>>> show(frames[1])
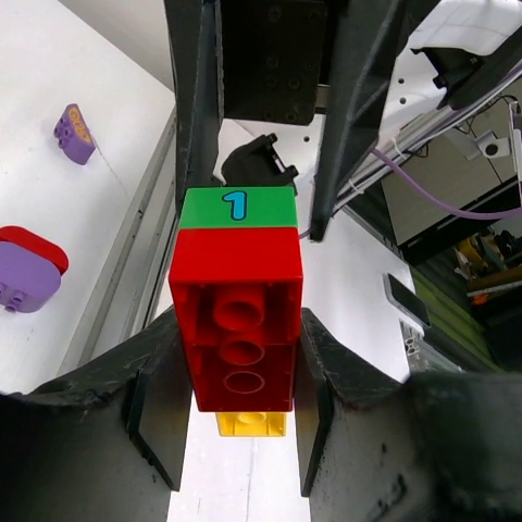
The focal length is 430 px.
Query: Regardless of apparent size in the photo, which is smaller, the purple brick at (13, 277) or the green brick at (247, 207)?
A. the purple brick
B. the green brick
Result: B. the green brick
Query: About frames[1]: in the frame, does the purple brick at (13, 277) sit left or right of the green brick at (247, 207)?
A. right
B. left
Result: B. left
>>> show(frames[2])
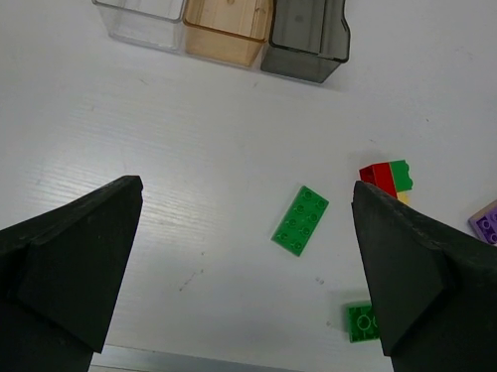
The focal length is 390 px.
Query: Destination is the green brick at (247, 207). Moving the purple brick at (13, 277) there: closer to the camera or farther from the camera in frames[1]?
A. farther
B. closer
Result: B. closer
